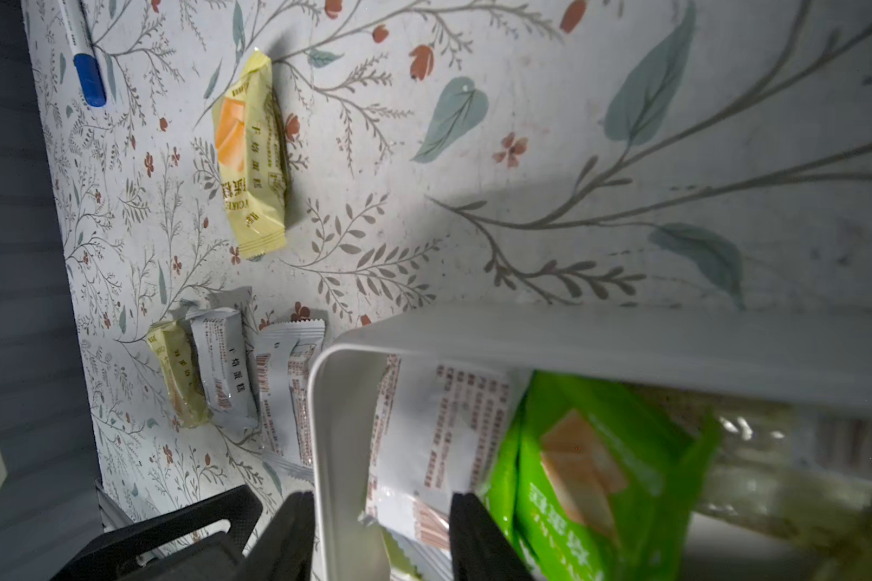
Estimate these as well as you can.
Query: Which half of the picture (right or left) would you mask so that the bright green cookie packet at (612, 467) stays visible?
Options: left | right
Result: left
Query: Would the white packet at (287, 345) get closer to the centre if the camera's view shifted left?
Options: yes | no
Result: yes
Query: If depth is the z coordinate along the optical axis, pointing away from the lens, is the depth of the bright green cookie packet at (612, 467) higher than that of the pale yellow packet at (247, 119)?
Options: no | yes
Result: no
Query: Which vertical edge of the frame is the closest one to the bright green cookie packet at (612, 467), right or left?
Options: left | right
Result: right
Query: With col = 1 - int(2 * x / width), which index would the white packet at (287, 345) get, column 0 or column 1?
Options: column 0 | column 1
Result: column 1
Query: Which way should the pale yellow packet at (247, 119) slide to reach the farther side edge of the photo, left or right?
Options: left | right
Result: right
